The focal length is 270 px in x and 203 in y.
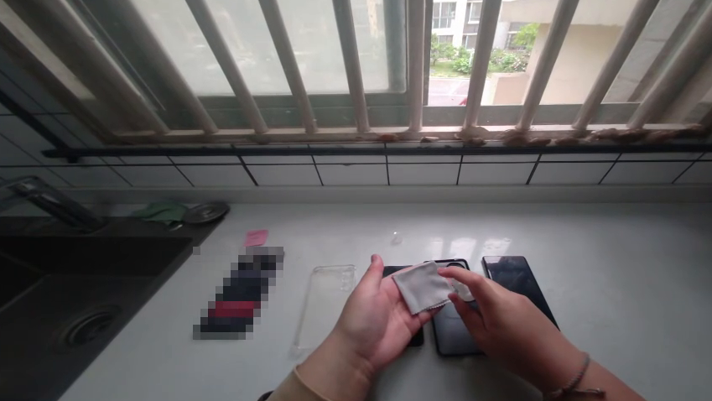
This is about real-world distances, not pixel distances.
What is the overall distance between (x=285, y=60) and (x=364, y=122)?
177 mm

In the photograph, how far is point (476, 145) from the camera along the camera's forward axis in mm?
469

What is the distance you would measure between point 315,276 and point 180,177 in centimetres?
45.0

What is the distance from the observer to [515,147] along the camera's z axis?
0.458 metres

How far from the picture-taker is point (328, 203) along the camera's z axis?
65.6 cm

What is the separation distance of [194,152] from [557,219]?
2.521 feet

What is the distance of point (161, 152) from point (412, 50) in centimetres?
57.2

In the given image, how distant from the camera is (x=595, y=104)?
377mm

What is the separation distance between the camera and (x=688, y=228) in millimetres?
423

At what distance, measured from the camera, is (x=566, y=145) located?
436 mm

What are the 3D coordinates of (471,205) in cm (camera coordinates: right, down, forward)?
(25.8, 1.4, 56.4)

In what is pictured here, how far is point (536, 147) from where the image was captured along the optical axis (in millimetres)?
450

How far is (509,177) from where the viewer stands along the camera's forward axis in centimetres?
52.6

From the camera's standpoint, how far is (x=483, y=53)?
0.349 m

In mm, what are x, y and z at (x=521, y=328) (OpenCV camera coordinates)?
(174, 176, 276)

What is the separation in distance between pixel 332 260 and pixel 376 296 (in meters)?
0.199

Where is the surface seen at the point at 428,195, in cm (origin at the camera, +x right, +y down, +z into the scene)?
(16.5, -1.5, 58.6)

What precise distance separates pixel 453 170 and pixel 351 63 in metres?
0.324
